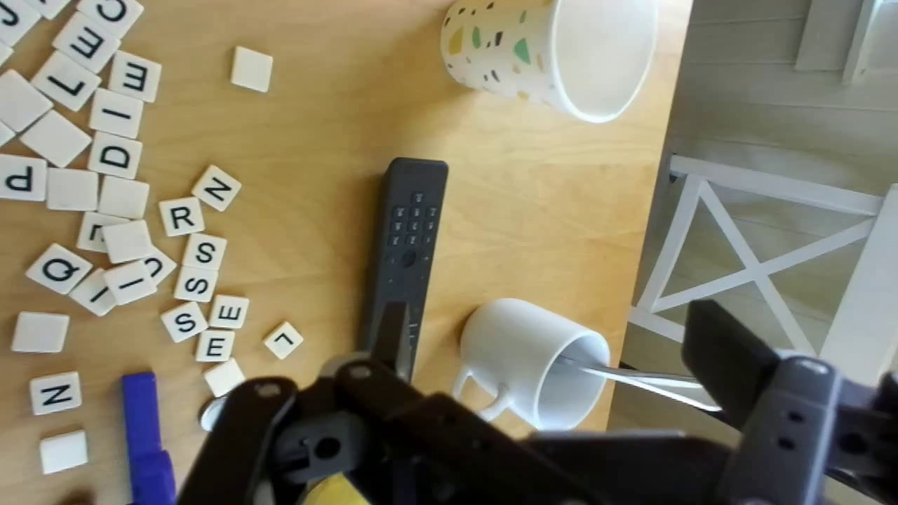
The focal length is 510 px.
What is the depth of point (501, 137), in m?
0.397
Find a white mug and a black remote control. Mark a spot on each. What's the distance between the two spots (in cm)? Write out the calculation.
White mug: pixel (519, 335), depth ≈ 38.6 cm
Black remote control: pixel (412, 184), depth ≈ 32.9 cm
Offset in the image plane ≈ 12.9 cm
Depth offset = 38.6 − 32.9 = 5.7 cm
Total distance = √(offset in the image plane² + depth offset²) = √(12.9² + 5.7²) = 14.1 cm
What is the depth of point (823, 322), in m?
0.952
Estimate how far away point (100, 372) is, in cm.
27.4
